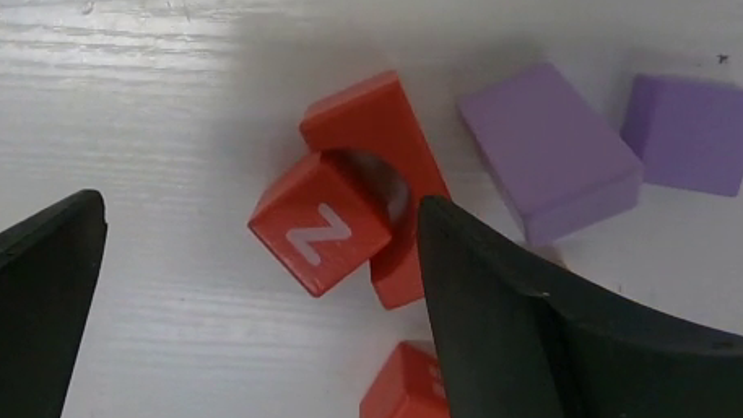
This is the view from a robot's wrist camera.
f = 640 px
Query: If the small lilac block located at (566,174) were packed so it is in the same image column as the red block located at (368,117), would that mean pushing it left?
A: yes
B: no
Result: A
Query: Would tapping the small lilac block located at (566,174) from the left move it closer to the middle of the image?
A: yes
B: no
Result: B
